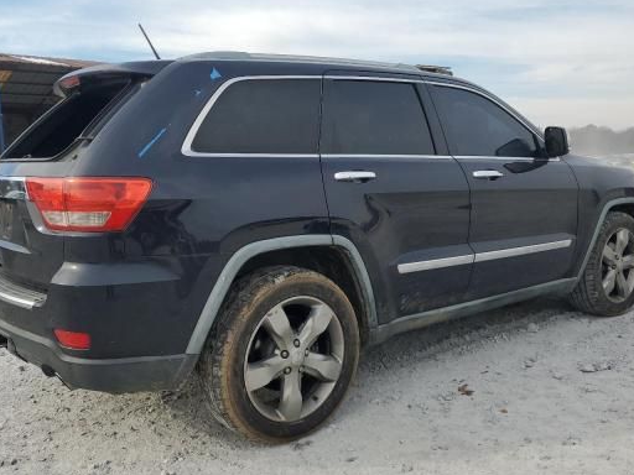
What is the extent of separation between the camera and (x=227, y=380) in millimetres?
2546

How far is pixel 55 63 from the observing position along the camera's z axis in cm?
1868

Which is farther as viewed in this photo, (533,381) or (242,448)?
(533,381)

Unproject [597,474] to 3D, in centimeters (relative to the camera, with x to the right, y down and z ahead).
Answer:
(109, 92, 237)

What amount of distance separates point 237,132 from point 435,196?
1169 mm

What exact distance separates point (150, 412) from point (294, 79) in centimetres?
182

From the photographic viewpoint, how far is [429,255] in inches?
128

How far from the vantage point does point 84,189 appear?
230cm

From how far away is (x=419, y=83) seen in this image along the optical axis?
11.5ft

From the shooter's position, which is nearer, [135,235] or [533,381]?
[135,235]

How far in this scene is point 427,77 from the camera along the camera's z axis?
3.59 meters

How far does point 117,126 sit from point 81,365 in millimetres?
952

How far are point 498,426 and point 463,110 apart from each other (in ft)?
6.18

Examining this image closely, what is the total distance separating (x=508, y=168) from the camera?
12.3 feet

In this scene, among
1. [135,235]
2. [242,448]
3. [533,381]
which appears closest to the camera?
[135,235]

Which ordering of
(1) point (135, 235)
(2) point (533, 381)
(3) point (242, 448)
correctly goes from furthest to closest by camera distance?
(2) point (533, 381)
(3) point (242, 448)
(1) point (135, 235)

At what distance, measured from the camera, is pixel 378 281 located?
3.02m

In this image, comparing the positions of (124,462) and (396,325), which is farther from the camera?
(396,325)

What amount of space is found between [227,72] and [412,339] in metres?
2.23

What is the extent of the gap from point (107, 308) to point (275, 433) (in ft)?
3.11

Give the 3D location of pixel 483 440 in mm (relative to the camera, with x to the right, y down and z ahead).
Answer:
(734, 898, 2693)

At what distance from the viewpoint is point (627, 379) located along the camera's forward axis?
130 inches

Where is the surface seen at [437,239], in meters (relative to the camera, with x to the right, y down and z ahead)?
(0.65, 0.01, 3.29)
